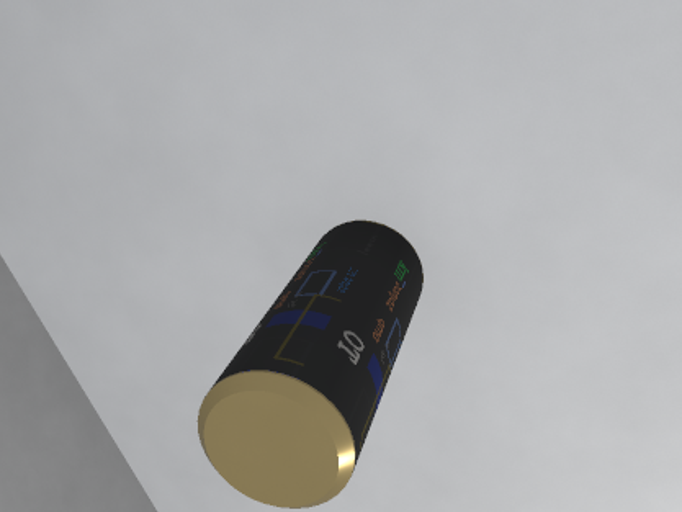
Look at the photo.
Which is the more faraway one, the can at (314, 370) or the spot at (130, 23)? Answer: Looks like the spot at (130, 23).
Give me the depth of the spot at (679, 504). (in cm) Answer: Looks like 36.4 centimeters.
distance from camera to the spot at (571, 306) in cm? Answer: Approximately 33.7 centimeters.
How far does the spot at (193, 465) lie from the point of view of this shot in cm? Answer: I'd estimate 43.9 centimeters.
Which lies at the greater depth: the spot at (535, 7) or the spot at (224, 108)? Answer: It would be the spot at (224, 108).
